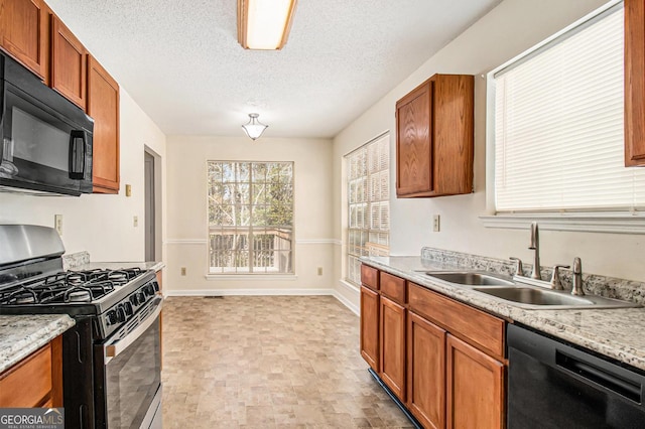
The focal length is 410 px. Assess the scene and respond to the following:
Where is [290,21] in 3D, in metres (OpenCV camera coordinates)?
(-0.18, -1.07, 2.25)

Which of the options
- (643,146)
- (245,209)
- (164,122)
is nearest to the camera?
(643,146)

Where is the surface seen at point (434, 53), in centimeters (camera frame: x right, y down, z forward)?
(86, -122, 310)

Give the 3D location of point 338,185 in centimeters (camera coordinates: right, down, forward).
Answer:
(24, -44, 618)

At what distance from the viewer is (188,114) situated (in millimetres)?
4906

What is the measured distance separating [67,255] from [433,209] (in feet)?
8.63

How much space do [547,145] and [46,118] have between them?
2.37 m

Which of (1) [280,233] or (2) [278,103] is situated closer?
(2) [278,103]

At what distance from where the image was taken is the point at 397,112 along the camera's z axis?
3104 mm

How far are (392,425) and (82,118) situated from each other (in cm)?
243

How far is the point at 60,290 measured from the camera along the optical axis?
67.0 inches

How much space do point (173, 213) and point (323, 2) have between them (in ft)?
15.3

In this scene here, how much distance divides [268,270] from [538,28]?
5194mm

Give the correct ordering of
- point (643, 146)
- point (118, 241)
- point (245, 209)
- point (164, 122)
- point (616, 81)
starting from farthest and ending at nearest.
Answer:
point (245, 209), point (164, 122), point (118, 241), point (616, 81), point (643, 146)

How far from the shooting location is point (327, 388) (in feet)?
9.62

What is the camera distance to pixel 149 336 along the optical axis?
2.14 metres

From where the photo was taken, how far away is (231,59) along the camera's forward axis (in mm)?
3186

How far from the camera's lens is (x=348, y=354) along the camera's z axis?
3639mm

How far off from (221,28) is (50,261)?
1.77 m

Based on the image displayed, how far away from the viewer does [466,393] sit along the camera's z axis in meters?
1.75

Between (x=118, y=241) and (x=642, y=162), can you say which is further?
(x=118, y=241)

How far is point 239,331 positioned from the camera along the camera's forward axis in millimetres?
4344

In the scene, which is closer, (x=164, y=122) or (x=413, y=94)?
(x=413, y=94)
